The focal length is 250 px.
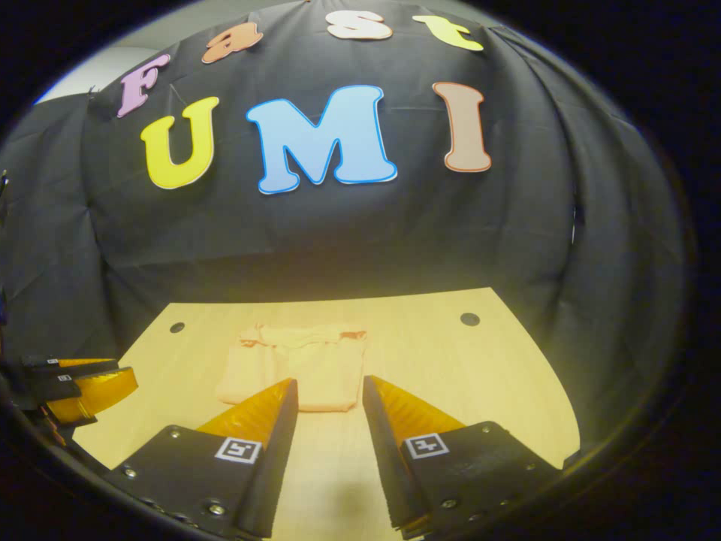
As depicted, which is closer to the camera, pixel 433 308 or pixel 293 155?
pixel 293 155

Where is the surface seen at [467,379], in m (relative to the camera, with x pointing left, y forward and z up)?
(-0.218, 0.393, -0.236)

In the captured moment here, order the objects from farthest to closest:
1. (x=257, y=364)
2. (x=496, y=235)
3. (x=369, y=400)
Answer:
(x=496, y=235), (x=257, y=364), (x=369, y=400)

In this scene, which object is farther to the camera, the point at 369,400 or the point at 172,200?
the point at 172,200

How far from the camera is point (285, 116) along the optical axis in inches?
18.66

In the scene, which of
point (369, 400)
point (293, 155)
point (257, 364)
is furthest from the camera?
point (293, 155)

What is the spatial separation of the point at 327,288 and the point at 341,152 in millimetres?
430

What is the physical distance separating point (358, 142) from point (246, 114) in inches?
12.62

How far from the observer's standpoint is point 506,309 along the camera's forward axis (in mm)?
586

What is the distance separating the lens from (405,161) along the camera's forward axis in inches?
21.12

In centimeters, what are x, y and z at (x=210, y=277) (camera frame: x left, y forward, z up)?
(47.4, 65.9, -2.4)

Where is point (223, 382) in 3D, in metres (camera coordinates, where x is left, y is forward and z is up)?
(0.274, 0.386, -0.265)

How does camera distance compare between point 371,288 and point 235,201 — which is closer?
point 235,201

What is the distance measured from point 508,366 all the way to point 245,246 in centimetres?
74.9

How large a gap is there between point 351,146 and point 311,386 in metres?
0.605

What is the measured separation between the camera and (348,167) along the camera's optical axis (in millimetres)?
544

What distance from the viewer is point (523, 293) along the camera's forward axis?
669mm

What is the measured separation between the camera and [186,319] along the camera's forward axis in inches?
23.67

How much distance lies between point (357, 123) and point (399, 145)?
0.119 metres

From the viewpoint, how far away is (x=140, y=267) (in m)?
0.613

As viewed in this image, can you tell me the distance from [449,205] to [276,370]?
2.010 feet

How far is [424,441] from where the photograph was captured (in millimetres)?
67

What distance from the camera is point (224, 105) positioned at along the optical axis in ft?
1.440
